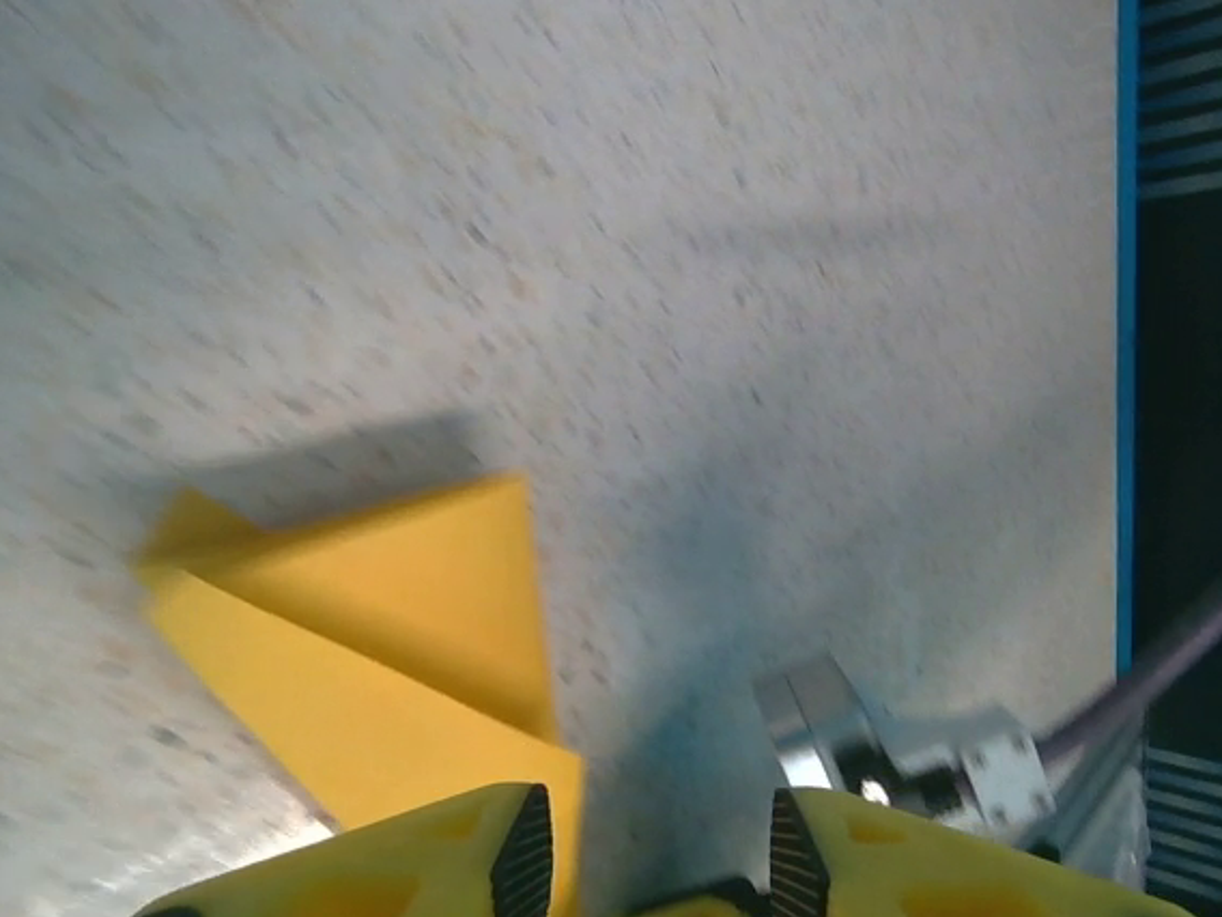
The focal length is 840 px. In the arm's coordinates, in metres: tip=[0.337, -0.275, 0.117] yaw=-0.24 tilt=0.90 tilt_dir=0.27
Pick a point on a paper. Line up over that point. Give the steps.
Paper: pixel (394, 625)
Spot straight below the gripper: (313, 678)
Error right in the image ≈ 0.017 m
Error up in the image ≈ 0.007 m
Image right, in the arm's axes = (cos(yaw), sin(yaw)) = (cos(-0.24), sin(-0.24)) = (0.971, -0.238)
Image up, in the arm's axes = (-sin(yaw), cos(yaw)) = (0.238, 0.971)
Move = error right · image right + error up · image up = 0.017 · (0.971, -0.238) + 0.007 · (0.238, 0.971) = (0.018, 0.003) m
Target = tip + move = (0.337, -0.275) + (0.018, 0.003) = (0.355, -0.272) m
Distance to move = √(0.018² + 0.003²) = 0.018 m
Lined up before the move (within 0.02 m)? 0.018 < 0.02, so yes
